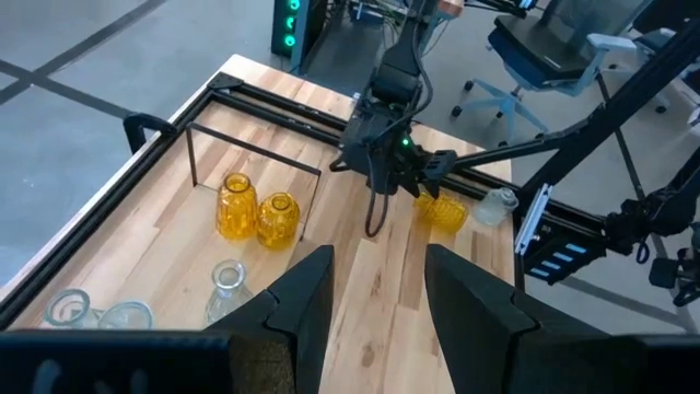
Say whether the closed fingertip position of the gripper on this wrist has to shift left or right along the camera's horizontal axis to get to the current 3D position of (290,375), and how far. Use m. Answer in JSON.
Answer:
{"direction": "left", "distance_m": 0.020}

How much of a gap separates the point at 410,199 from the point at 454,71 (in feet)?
7.686

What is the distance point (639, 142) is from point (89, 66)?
3.979 meters

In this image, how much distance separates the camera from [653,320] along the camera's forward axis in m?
1.827

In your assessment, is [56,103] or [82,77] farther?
[82,77]

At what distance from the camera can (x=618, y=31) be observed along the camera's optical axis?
1.956 m

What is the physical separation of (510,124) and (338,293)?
7.439 feet

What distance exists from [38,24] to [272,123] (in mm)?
2227

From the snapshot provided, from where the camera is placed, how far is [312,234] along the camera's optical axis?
0.648m

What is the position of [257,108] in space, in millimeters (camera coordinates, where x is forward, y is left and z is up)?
(785, 210, 202)

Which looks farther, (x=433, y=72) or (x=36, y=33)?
(x=433, y=72)

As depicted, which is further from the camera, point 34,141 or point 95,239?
point 34,141

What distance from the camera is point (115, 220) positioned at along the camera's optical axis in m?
0.571

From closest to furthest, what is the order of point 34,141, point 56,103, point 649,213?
1. point 649,213
2. point 34,141
3. point 56,103

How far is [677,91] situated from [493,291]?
203.55 inches

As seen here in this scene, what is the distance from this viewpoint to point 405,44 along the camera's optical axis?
1.690ft

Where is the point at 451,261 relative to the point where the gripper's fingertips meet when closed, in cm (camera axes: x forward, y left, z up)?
(-1.9, -1.5, 0.3)

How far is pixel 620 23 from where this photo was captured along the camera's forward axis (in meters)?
1.945

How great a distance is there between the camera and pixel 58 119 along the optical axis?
1681 millimetres

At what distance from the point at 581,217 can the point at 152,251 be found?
878 mm

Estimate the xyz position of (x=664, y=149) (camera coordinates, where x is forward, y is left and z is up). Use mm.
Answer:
(2947, -2628, 424)

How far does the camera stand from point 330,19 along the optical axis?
8.144 feet

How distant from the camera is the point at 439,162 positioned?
0.563 meters

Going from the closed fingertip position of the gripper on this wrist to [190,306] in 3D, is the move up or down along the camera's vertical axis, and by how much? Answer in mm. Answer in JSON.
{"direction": "down", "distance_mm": 128}

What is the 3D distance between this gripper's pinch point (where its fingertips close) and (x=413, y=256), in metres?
0.579

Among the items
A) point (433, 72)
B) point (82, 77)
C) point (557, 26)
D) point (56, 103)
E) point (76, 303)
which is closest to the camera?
point (76, 303)

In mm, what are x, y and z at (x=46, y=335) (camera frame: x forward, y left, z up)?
(35, 30, -14)
